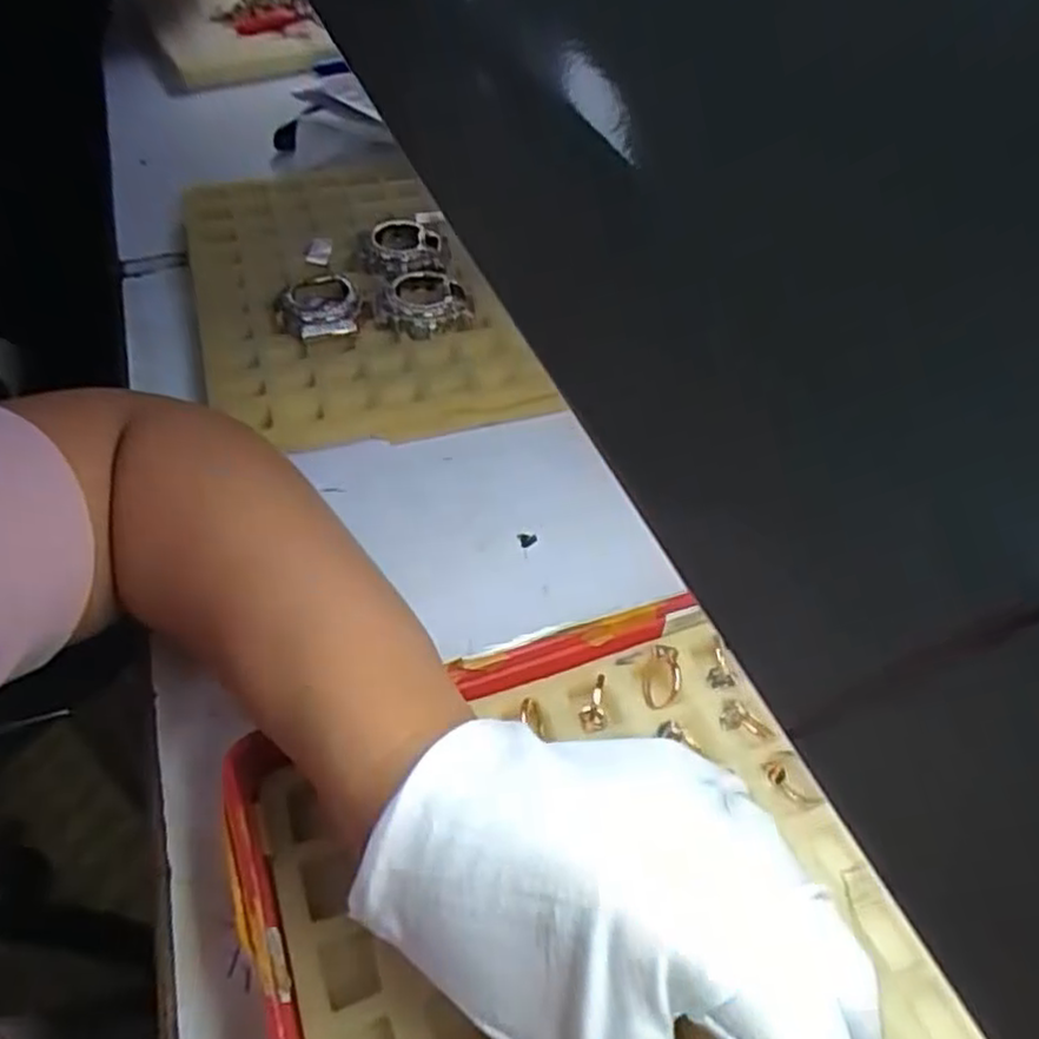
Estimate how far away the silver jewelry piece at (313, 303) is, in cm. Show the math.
Endpoints: (274, 308), (362, 308)
True span: about 4.7 cm
Span in the image = 362 - 274 = 88 px
Focal length: about 810 px
Depth = focal length * true span / span in the image = 810 * 4.7 / 88 = 43.3 cm
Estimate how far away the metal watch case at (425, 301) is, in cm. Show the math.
Endpoints: (377, 305), (473, 305)
True span: about 5.3 cm
Span in the image = 473 - 377 = 96 px
Depth = focal length * true span / span in the image = 810 * 5.3 / 96 = 44.7 cm
